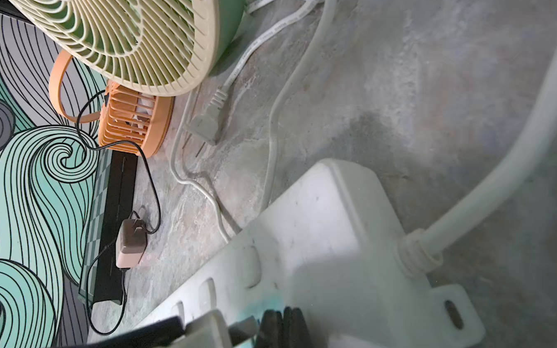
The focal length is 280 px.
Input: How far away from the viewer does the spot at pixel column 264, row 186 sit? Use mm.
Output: 179
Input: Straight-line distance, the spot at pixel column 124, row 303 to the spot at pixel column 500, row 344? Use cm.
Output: 42.2
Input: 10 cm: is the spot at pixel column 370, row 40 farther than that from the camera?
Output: Yes
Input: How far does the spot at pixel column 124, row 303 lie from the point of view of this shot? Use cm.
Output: 38.4
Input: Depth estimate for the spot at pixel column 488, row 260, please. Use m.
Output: 0.089
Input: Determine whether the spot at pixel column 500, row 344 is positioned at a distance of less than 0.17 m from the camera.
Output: Yes
